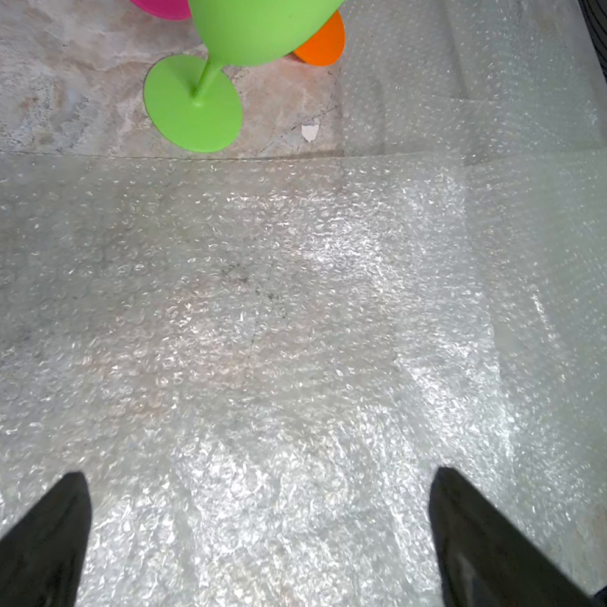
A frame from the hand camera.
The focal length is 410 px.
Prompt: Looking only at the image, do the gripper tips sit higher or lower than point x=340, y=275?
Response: The gripper tips are lower in the image.

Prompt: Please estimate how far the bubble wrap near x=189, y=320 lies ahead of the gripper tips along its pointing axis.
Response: The bubble wrap near x=189, y=320 is 15.1 cm ahead.

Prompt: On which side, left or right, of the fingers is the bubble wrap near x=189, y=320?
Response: Should be left.

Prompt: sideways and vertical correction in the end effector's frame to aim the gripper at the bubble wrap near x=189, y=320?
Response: Move 4.4 cm left and 6.7 cm down.

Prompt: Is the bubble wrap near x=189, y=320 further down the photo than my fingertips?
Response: No.

